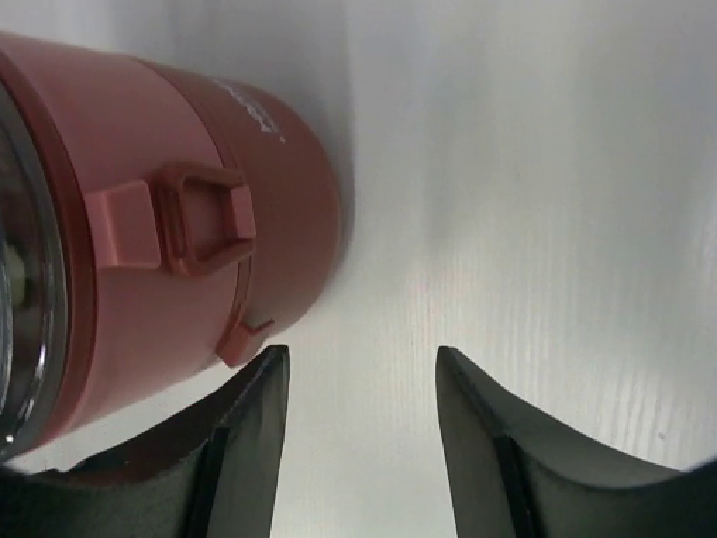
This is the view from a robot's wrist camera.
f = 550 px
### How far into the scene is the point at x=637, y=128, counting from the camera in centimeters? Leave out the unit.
22.5

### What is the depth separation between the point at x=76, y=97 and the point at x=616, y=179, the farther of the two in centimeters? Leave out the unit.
7.4

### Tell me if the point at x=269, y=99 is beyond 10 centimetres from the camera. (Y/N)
Y

